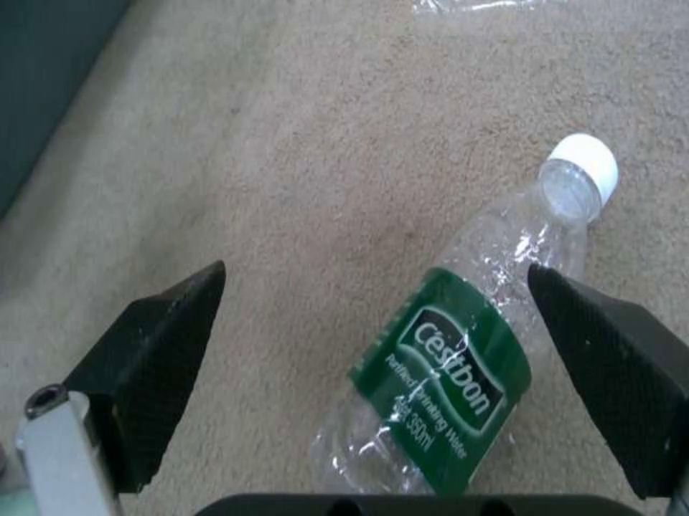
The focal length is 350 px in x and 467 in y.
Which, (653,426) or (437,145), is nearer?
(653,426)

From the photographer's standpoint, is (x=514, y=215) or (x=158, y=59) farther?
(x=158, y=59)

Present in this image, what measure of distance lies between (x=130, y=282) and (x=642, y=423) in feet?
1.02

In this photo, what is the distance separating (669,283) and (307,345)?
18.5cm

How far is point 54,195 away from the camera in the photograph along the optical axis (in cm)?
36.1

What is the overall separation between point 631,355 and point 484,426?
0.07m

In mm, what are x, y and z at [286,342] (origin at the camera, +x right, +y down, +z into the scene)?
(-36, 39, 216)

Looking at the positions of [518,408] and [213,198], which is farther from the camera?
[213,198]

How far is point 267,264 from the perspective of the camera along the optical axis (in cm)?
24.0

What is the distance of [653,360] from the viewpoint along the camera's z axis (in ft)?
0.25

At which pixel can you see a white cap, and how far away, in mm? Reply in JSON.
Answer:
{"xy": [587, 163], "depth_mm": 180}

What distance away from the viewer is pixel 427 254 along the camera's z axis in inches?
8.20

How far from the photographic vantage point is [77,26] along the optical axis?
39.9 cm

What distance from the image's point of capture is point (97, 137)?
14.69 inches

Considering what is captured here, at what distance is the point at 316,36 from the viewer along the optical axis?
31.2 centimetres

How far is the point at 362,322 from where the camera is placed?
20.5 centimetres

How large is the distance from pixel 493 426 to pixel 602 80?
0.582ft

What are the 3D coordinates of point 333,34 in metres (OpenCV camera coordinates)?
(-0.009, -0.145, 0.305)
